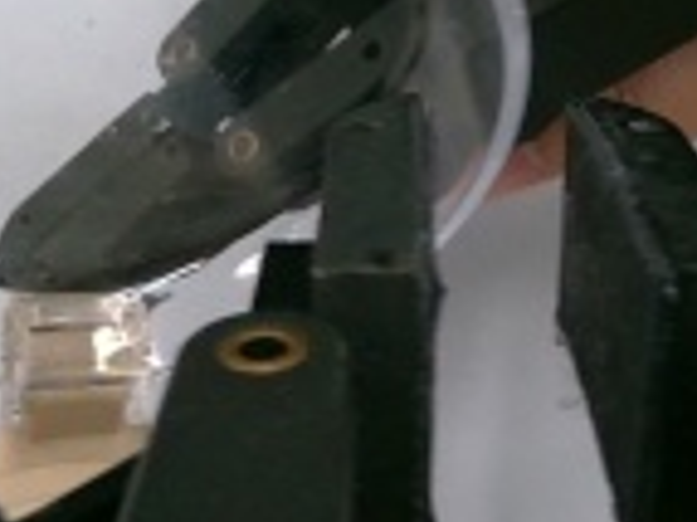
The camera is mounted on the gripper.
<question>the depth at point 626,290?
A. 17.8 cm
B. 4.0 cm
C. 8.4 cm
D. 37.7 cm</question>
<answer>C</answer>
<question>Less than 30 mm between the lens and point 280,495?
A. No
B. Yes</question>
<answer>A</answer>
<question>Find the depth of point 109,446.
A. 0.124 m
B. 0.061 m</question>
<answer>A</answer>
